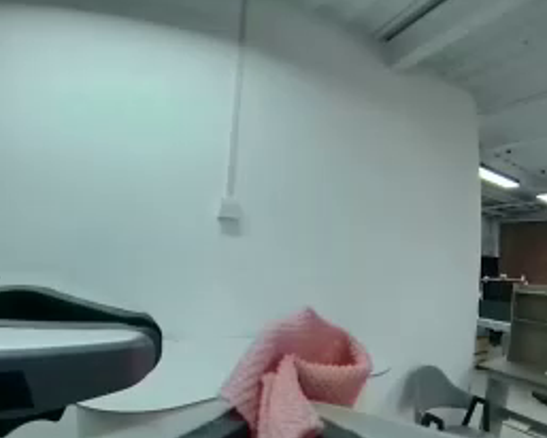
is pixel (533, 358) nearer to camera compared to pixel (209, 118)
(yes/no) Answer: no
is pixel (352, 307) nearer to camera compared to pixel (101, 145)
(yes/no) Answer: no
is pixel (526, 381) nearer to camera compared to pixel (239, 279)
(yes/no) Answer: no
